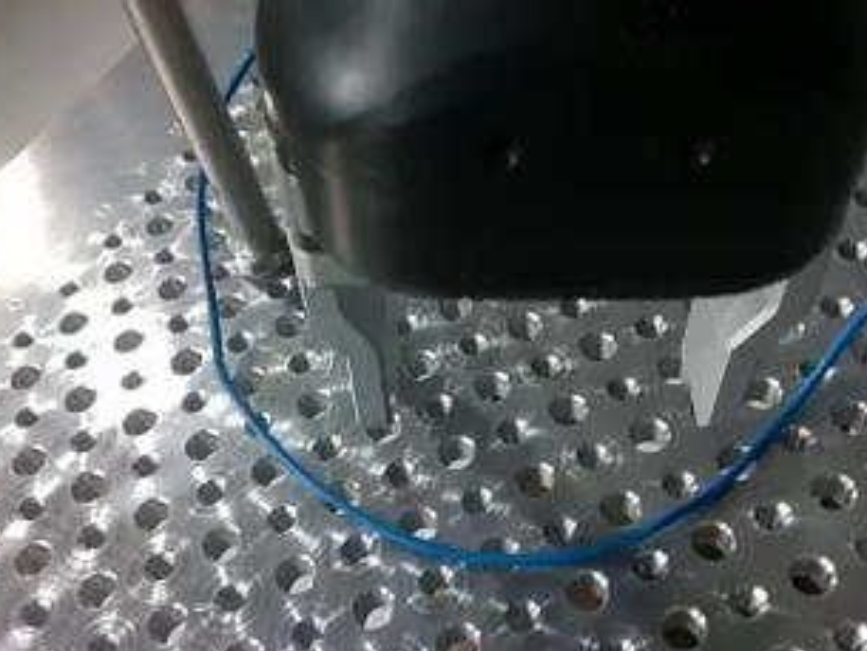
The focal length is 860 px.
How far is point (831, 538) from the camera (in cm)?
17.8
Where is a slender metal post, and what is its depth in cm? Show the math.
Location: (169, 35)
Edge pixels: (187, 135), (228, 114)
Span in the image = sqrt((228 - 187)^2 + (135 - 114)^2) = 46 px
Real span: about 1.1 cm
Distance from the camera = focal length * real span / span in the image = 860 * 1.1 / 46 = 20.6 cm
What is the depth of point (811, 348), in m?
0.206
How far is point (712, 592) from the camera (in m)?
0.175
